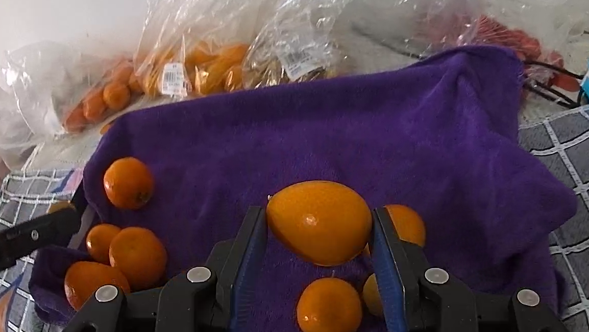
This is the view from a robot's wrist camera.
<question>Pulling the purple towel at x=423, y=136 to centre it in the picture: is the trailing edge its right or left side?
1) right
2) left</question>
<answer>1</answer>
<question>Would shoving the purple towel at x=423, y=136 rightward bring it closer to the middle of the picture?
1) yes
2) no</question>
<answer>2</answer>
